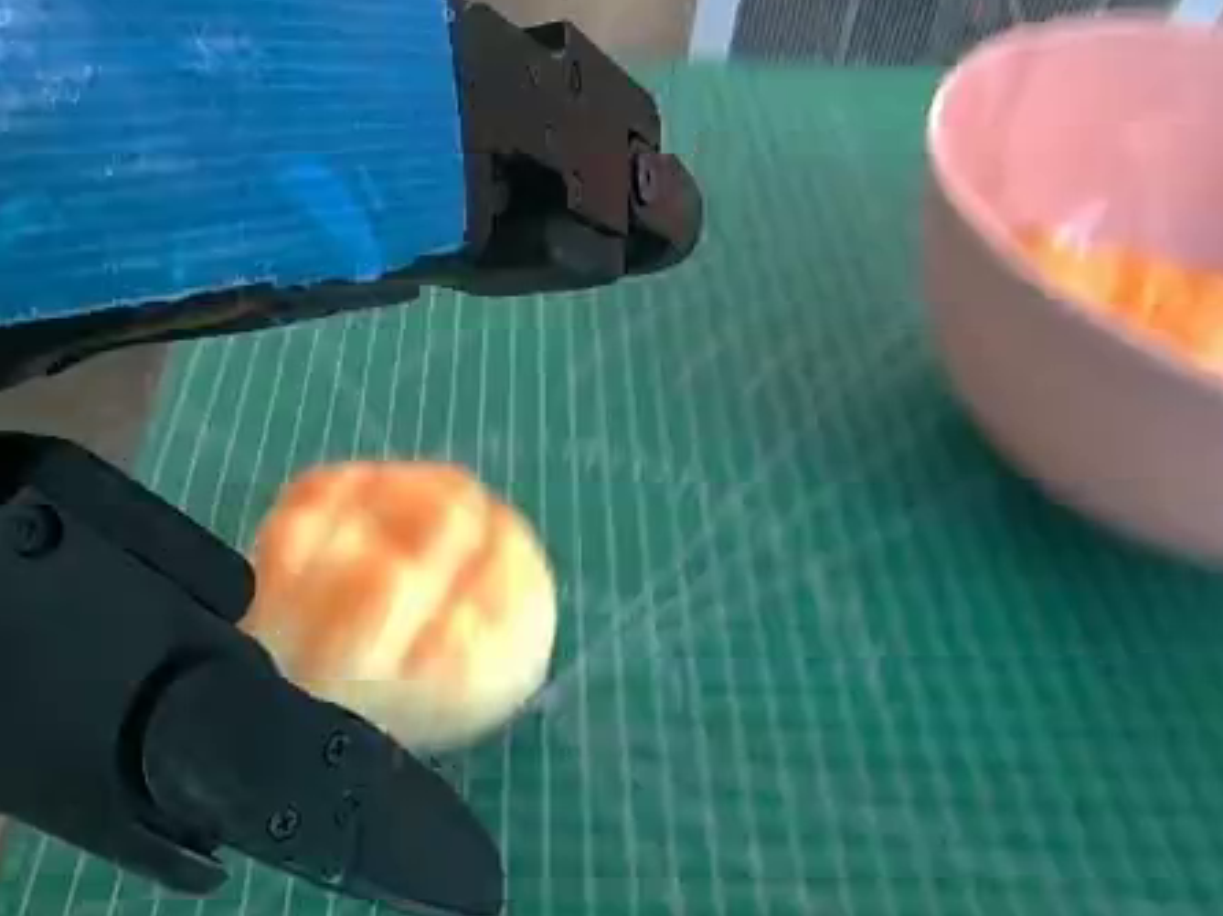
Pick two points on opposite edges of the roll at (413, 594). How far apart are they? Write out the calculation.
True span ≈ 7.7 cm
Edge pixels: (266, 512), (549, 670)
Span in pixels = √((549 - 266)² + (670 - 512)²) = 324 px
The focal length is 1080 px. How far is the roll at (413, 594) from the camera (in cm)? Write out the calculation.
Depth = focal length × true span / span in pixels = 1080 × 7.7 / 324 = 25.7 cm
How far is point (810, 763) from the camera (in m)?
0.27
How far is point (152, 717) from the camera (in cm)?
8.5
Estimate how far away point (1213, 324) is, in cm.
28.1
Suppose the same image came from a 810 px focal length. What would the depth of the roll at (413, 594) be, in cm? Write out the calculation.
Depth = focal length × true span / span in pixels = 810 × 7.7 / 324 = 19.2 cm
